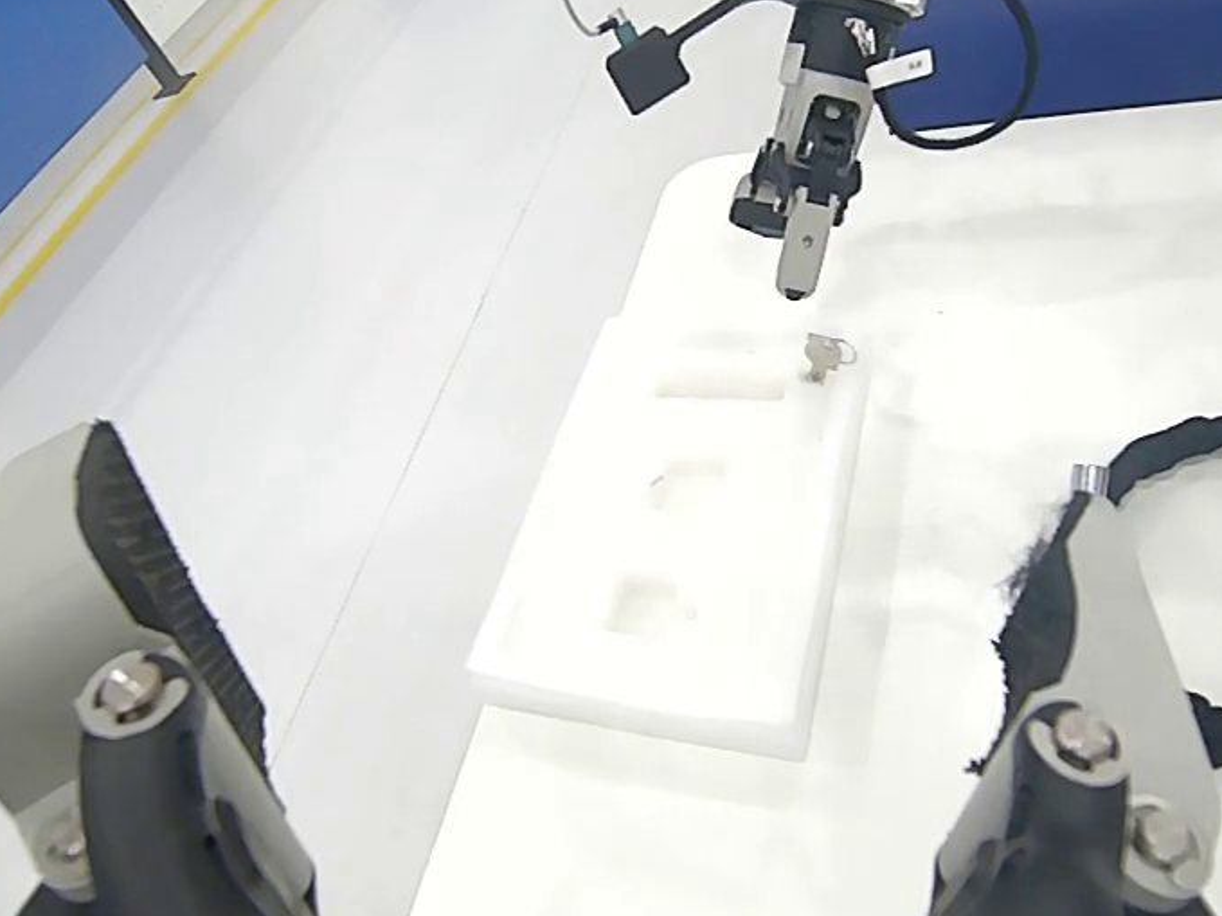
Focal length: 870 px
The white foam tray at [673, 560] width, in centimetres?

20.4 cm

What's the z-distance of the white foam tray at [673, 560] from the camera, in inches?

21.0 in

